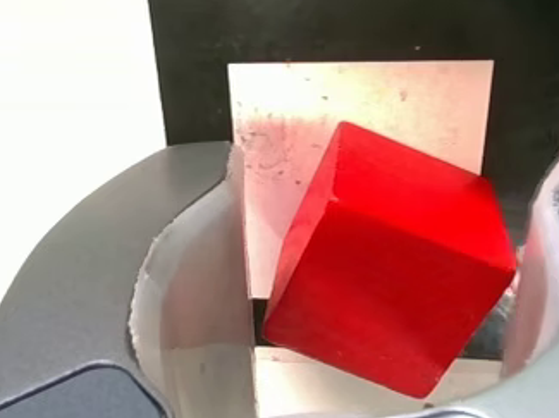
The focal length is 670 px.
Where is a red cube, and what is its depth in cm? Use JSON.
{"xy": [396, 258], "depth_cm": 13.6}
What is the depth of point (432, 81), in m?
0.16
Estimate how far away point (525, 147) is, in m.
0.16
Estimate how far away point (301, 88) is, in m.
0.16
